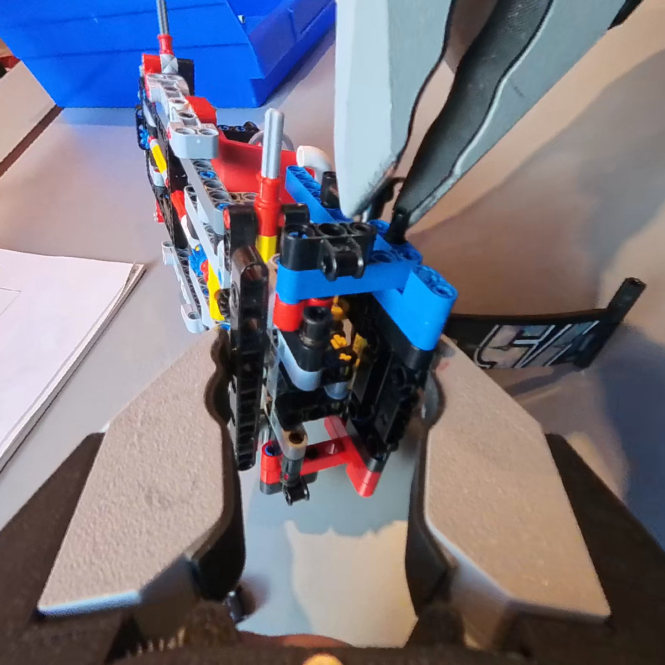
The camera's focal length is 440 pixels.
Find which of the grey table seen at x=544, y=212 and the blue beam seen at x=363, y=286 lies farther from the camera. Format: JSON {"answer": "grey table"}
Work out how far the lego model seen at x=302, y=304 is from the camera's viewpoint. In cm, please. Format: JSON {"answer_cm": 11}
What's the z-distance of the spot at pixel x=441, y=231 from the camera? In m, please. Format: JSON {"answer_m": 0.26}
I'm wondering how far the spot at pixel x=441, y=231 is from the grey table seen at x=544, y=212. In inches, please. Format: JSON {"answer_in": 2}
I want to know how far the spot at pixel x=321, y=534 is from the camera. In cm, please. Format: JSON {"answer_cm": 17}
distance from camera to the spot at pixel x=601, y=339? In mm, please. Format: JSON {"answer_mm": 174}
